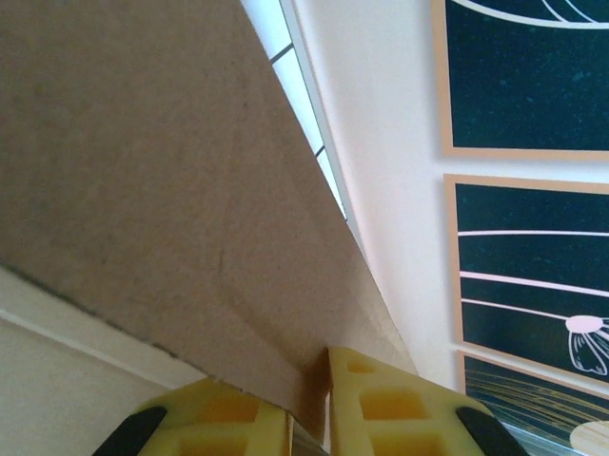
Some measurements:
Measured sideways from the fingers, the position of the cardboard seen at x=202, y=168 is 18 millimeters left.
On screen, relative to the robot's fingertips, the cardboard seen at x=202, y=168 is higher.
